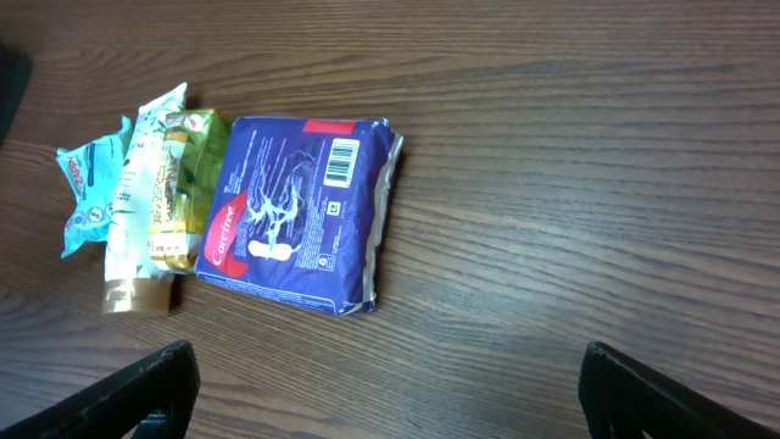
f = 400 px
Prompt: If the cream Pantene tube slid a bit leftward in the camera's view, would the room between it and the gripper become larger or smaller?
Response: larger

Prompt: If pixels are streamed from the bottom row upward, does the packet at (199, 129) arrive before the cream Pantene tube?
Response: no

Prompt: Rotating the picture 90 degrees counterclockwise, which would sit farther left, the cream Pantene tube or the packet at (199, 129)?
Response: the packet

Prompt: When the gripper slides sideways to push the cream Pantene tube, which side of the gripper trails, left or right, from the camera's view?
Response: right

